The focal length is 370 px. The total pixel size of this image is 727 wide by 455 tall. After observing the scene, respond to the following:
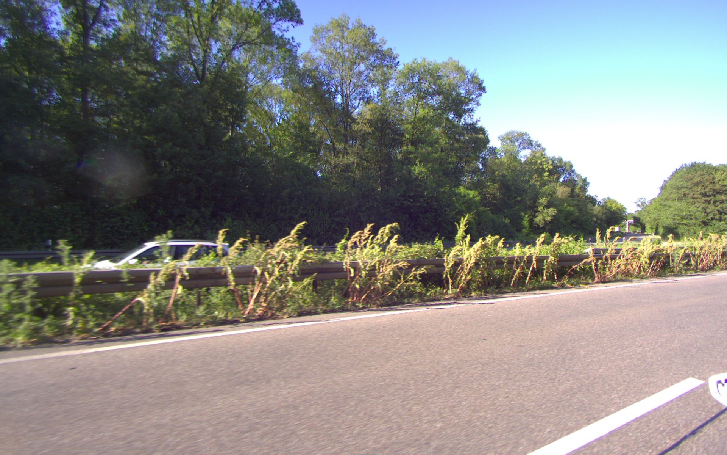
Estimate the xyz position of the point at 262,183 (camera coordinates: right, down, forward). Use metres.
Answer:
(-7.94, -3.41, 28.47)

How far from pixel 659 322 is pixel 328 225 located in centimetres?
2680

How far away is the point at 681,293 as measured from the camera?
26.4 feet

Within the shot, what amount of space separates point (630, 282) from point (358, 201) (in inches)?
1048

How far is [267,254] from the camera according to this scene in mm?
6230

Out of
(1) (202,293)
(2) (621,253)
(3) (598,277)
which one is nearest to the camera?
(1) (202,293)

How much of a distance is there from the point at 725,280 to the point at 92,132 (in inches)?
1169

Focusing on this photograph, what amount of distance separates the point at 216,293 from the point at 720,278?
12.9 meters

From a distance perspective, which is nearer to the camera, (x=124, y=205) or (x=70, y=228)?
(x=70, y=228)

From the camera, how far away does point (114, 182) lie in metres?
22.1

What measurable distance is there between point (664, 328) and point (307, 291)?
5436 millimetres

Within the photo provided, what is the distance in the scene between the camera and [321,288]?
23.1 feet

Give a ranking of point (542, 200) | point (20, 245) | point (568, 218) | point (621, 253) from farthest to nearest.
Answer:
point (568, 218) → point (542, 200) → point (20, 245) → point (621, 253)

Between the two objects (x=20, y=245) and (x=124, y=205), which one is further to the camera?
(x=124, y=205)

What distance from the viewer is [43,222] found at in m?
19.8

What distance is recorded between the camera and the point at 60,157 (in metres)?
20.7

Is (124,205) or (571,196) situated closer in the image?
(124,205)

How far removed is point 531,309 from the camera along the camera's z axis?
6157 millimetres

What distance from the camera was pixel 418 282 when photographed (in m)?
7.95

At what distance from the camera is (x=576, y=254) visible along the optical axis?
10.9m

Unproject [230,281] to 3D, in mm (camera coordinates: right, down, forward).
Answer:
(-2443, 887, 6716)

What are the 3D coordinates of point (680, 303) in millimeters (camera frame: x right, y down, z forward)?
(5860, 1318, 6956)

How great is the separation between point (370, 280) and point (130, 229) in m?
20.3
